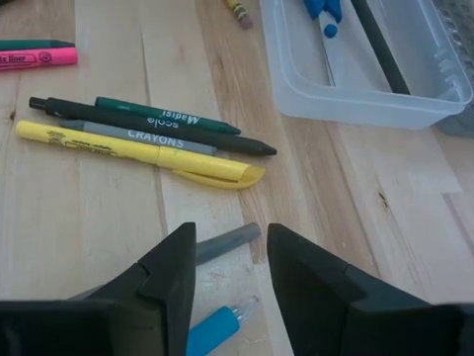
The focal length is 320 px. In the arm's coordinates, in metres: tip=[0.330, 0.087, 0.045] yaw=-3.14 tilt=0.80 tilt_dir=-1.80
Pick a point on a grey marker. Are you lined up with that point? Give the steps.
Grey marker: pixel (221, 242)
Spot straight below the gripper: (195, 265)
Gap right in the image ≈ 0.013 m
Gap up in the image ≈ 0.011 m
Image right, in the arm's axes = (cos(yaw), sin(yaw)) = (cos(-3.14), sin(-3.14)) = (-1.000, -0.002)
Image up, in the arm's axes = (-sin(yaw), cos(yaw)) = (0.002, -1.000)
Move = gap right × image right + gap up × image up = 0.013 × (-1.000, -0.002) + 0.011 × (0.002, -1.000) = (-0.013, -0.011) m
New position = tip + move = (0.330, 0.087) + (-0.013, -0.011) = (0.317, 0.076) m
Distance to move = √((-0.013)² + (-0.011)²) = 0.017 m
Lined up (within 0.02 m)? 0.017 < 0.02, so yes
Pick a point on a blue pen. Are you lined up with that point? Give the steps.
Blue pen: pixel (217, 326)
Spot straight below the gripper: (195, 265)
Gap right in the image ≈ 0.009 m
Gap up in the image ≈ -0.030 m
Image right, in the arm's axes = (cos(yaw), sin(yaw)) = (cos(-3.14), sin(-3.14)) = (-1.000, -0.002)
Image up, in the arm's axes = (-sin(yaw), cos(yaw)) = (0.002, -1.000)
Move = gap right × image right + gap up × image up = 0.009 × (-1.000, -0.002) + (-0.030) × (0.002, -1.000) = (-0.009, 0.030) m
New position = tip + move = (0.330, 0.087) + (-0.009, 0.030) = (0.321, 0.117) m
Distance to move = √((-0.009)² + 0.030²) = 0.031 m
Lined up (within 0.02 m)? 0.031 ≥ 0.02, so no
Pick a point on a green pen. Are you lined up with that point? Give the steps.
Green pen: pixel (128, 107)
Spot straight below the gripper: (195, 265)
Gap right in the image ≈ -0.043 m
Gap up in the image ≈ 0.086 m
Image right, in the arm's axes = (cos(yaw), sin(yaw)) = (cos(-3.14), sin(-3.14)) = (-1.000, -0.002)
Image up, in the arm's axes = (-sin(yaw), cos(yaw)) = (0.002, -1.000)
Move = gap right × image right + gap up × image up = -0.043 × (-1.000, -0.002) + 0.086 × (0.002, -1.000) = (0.043, -0.086) m
New position = tip + move = (0.330, 0.087) + (0.043, -0.086) = (0.373, 0.001) m
Distance to move = √(0.043² + (-0.086)²) = 0.096 m
Lined up (within 0.02 m)? 0.096 ≥ 0.02, so no
